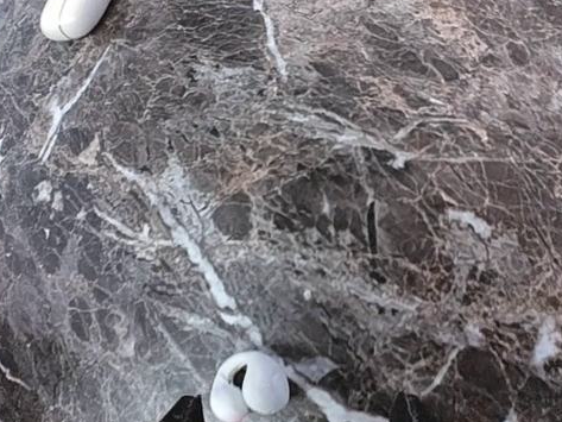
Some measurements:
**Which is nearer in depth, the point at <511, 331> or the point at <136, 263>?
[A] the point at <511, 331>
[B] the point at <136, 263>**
[A] the point at <511, 331>

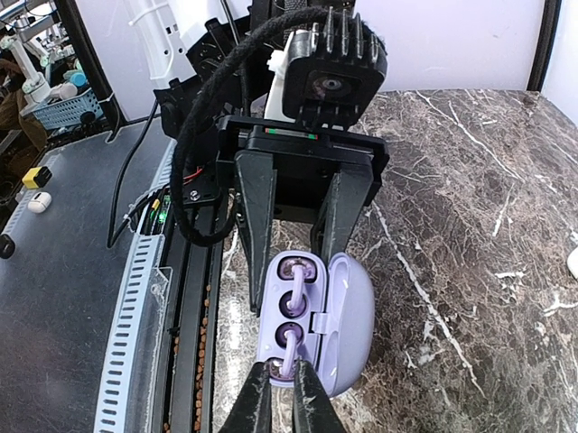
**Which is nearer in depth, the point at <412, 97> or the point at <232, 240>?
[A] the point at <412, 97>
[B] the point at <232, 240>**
[B] the point at <232, 240>

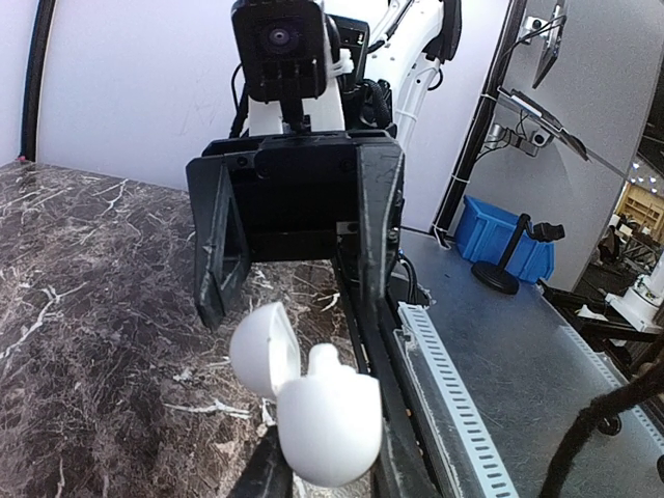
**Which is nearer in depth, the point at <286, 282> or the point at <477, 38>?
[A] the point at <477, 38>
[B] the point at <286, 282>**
[B] the point at <286, 282>

